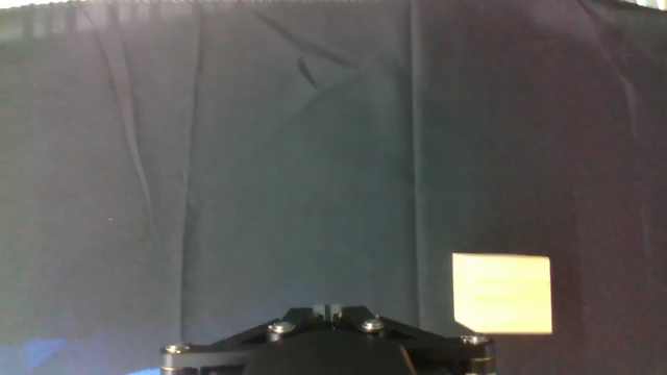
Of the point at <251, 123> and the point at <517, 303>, the point at <517, 303> is higher.
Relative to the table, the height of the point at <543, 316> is 0.060 m.
